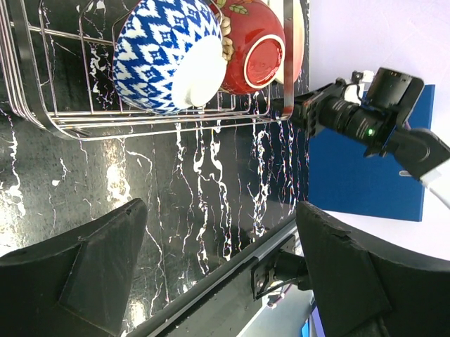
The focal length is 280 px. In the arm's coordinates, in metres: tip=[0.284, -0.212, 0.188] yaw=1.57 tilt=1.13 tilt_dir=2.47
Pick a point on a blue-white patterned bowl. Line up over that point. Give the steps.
Blue-white patterned bowl: at (169, 64)
Spot straight below the gripper: (70, 180)
Error right in the picture ≈ 0.028 m
Error up in the picture ≈ 0.094 m
Picture right, in the arm's axes = (cos(yaw), sin(yaw)) = (cos(1.57), sin(1.57)) = (0.001, 1.000)
Picture up, in the arm's axes = (-sin(yaw), cos(yaw)) = (-1.000, 0.001)
Move = error right * picture right + error up * picture up = 0.028 * (0.001, 1.000) + 0.094 * (-1.000, 0.001) = (-0.094, 0.028) m
Goal = tip + move = (0.284, -0.212) + (-0.094, 0.028) = (0.190, -0.184) m
Length of the move = sqrt((-0.094)^2 + 0.028^2) = 0.098 m
Lined up to begin with (within 0.02 m)? 0.098 >= 0.02, so no
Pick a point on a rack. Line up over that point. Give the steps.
Rack: at (83, 112)
Spot straight below the gripper: (70, 180)
Error right in the picture ≈ 0.012 m
Error up in the picture ≈ 0.064 m
Picture right, in the arm's axes = (cos(yaw), sin(yaw)) = (cos(1.57), sin(1.57)) = (0.001, 1.000)
Picture up, in the arm's axes = (-sin(yaw), cos(yaw)) = (-1.000, 0.001)
Move = error right * picture right + error up * picture up = 0.012 * (0.001, 1.000) + 0.064 * (-1.000, 0.001) = (-0.064, 0.012) m
Goal = tip + move = (0.284, -0.212) + (-0.064, 0.012) = (0.220, -0.200) m
Length of the move = sqrt((-0.064)^2 + 0.012^2) = 0.065 m
Lined up to begin with (within 0.02 m)? 0.065 >= 0.02, so no
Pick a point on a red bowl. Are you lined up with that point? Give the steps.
Red bowl: at (255, 55)
Spot straight below the gripper: (70, 180)
Error right in the picture ≈ 0.140 m
Error up in the picture ≈ 0.130 m
Picture right, in the arm's axes = (cos(yaw), sin(yaw)) = (cos(1.57), sin(1.57)) = (0.001, 1.000)
Picture up, in the arm's axes = (-sin(yaw), cos(yaw)) = (-1.000, 0.001)
Move = error right * picture right + error up * picture up = 0.140 * (0.001, 1.000) + 0.130 * (-1.000, 0.001) = (-0.130, 0.140) m
Goal = tip + move = (0.284, -0.212) + (-0.130, 0.140) = (0.154, -0.072) m
Length of the move = sqrt((-0.130)^2 + 0.140^2) = 0.191 m
Lined up (within 0.02 m)? 0.191 >= 0.02, so no
